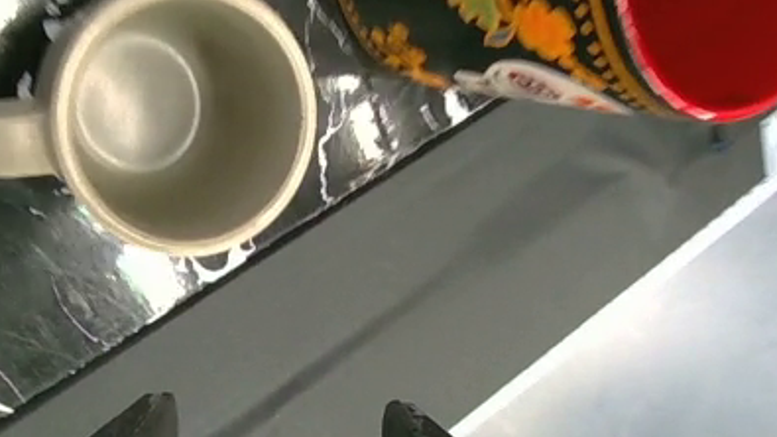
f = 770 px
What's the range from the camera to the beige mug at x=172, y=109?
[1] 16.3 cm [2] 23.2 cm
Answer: 2
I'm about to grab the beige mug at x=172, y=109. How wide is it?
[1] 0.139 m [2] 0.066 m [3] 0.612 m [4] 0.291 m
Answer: 2
